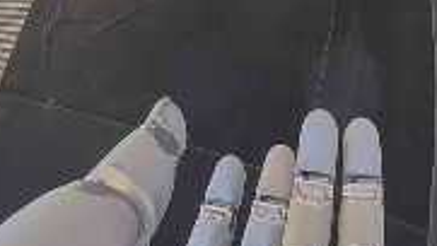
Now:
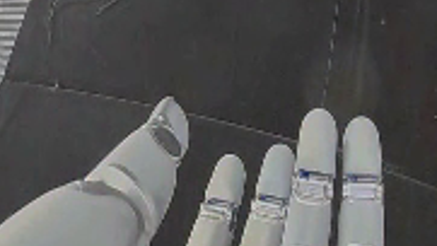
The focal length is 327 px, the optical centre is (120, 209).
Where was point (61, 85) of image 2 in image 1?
[56, 102]
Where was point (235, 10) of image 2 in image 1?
[228, 42]
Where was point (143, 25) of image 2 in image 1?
[138, 49]
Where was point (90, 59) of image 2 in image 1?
[85, 78]
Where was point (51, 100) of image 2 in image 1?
[45, 116]
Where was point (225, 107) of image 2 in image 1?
[215, 136]
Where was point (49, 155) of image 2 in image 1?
[40, 171]
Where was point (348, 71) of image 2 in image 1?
[336, 108]
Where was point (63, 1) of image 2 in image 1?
[61, 18]
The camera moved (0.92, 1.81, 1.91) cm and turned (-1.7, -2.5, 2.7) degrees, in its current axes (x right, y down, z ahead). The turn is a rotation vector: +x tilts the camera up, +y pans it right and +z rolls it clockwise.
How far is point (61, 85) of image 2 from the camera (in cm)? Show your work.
Match in image 1: (56, 102)
Lens distortion: too large to triangulate
Estimated depth ≈ 97.4 cm
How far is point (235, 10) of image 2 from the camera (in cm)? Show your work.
Match in image 1: (228, 42)
Lens distortion: too large to triangulate
Estimated depth ≈ 78.5 cm
